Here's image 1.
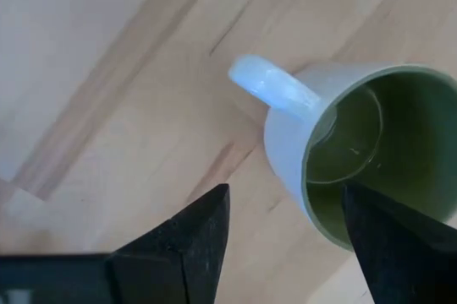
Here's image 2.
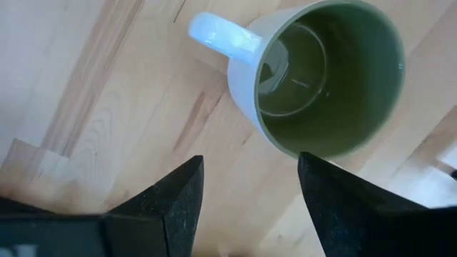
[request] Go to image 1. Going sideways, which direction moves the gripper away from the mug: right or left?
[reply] left
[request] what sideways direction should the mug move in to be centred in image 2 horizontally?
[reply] left
